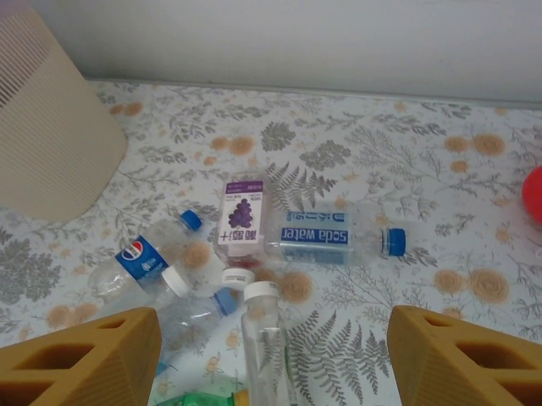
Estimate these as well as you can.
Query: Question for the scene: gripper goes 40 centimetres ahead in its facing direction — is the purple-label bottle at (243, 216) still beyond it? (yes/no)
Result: No.
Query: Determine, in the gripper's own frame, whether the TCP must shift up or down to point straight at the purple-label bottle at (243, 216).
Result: Down.
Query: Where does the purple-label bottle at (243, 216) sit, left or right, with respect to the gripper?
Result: Left.
